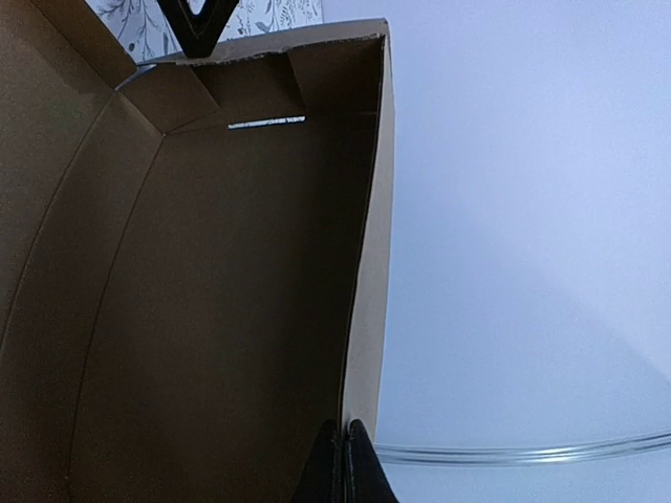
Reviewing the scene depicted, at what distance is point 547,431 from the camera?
24.24 inches

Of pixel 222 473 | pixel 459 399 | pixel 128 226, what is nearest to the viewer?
pixel 222 473

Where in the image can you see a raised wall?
(362, 262)

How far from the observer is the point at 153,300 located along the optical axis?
190 millimetres

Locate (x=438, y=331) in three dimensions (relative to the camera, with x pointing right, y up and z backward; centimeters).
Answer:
(19.5, -15.8, -65.8)

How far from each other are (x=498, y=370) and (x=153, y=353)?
2.119ft

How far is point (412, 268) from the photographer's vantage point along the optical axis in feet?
2.140

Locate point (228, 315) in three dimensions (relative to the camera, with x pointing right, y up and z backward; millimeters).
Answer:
(-57, -34, -178)

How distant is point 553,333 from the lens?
1.923 ft

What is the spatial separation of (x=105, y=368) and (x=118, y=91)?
183 mm

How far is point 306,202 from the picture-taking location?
0.194 meters

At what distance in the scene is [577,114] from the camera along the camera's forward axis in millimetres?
506

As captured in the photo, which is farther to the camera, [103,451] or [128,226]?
[128,226]

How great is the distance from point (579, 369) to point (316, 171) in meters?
0.685

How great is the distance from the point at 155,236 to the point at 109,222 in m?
0.035

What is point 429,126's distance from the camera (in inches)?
23.50

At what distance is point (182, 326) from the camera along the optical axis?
0.180 metres

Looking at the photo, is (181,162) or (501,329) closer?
(181,162)
